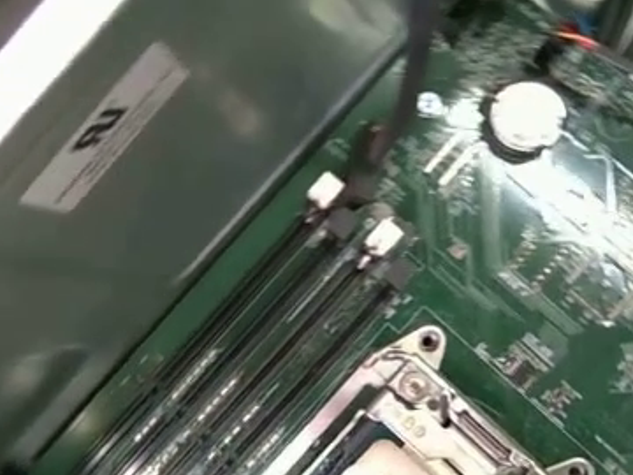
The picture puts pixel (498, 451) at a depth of 0.193 m.
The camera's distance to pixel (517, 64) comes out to 0.212 m.
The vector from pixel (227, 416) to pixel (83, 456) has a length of 0.046 m.
